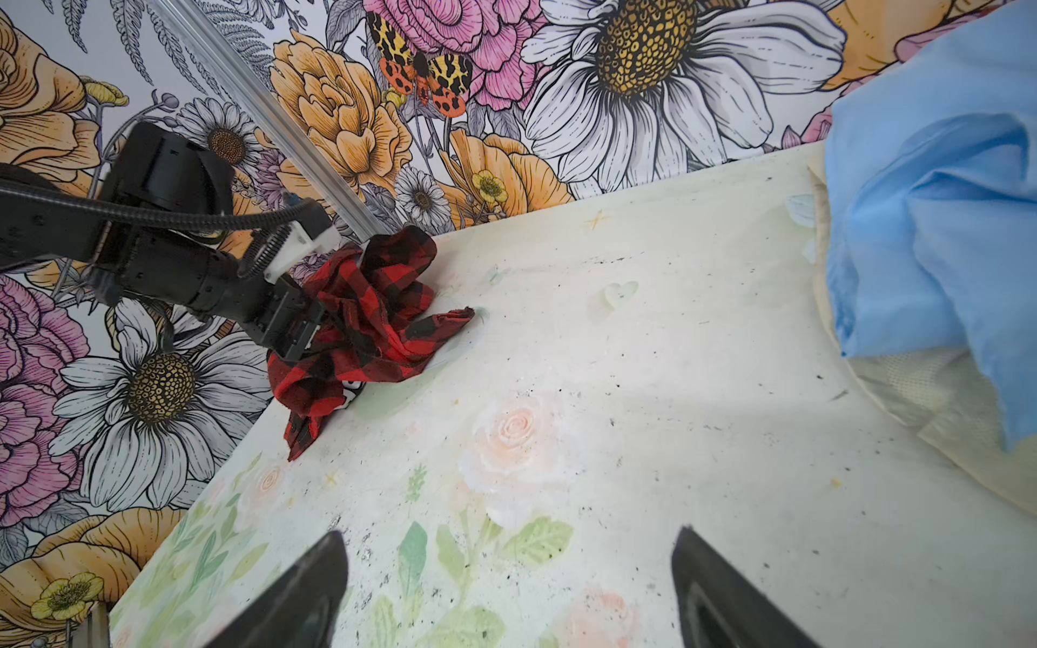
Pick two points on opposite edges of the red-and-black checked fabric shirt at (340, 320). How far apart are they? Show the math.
True size ≈ 16.8 cm
Edges: (311, 277), (382, 381)
Size in the image = √((382 − 311)² + (381 − 277)²) = 126 px
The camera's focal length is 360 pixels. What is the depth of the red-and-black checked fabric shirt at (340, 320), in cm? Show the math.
Depth = focal length × true size / size in the image = 360 × 16.8 / 126 = 48.0 cm
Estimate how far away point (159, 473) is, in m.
0.574
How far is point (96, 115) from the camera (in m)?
0.513
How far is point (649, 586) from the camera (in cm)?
20.6
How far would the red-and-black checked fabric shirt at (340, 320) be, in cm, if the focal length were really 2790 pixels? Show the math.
Depth = focal length × true size / size in the image = 2790 × 16.8 / 126 = 372.0 cm
